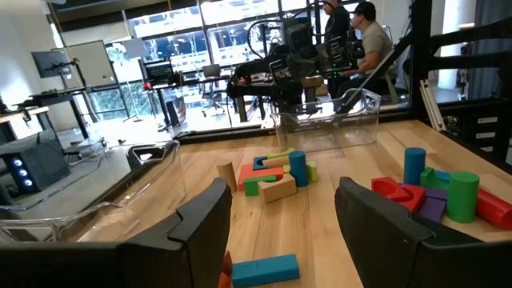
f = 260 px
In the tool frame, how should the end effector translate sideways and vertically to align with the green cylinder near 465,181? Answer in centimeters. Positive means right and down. [23.0, 8.5]
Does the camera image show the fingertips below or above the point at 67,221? above
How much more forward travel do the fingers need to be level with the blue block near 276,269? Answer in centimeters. 11.7
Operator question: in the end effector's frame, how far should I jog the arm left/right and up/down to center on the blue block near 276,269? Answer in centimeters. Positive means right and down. [0.8, 16.1]
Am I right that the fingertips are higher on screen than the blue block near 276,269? yes
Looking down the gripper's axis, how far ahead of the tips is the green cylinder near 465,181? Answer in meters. 0.172
